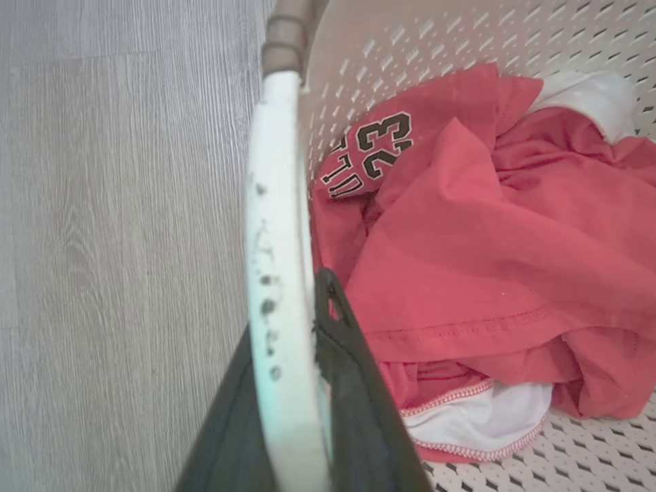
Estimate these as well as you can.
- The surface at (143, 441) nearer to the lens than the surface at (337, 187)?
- no
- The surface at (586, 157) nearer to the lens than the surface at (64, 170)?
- yes
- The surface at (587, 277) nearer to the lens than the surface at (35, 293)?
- yes
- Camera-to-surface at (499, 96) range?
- 17.8 centimetres
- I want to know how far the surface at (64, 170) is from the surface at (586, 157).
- 49.0 centimetres
